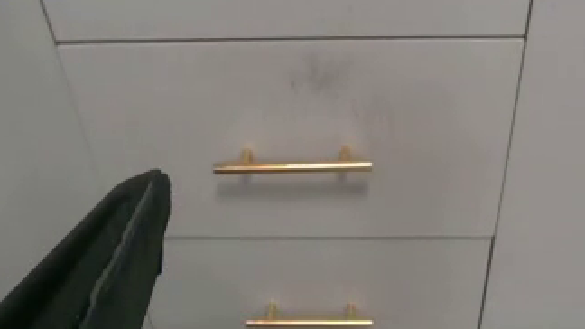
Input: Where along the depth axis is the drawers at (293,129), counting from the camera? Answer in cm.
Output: About 57.7 centimeters from the camera.
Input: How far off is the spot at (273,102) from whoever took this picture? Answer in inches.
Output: Approximately 22.1 inches.
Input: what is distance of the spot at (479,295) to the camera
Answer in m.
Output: Approximately 0.699 meters.
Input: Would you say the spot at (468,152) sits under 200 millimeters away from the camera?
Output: no
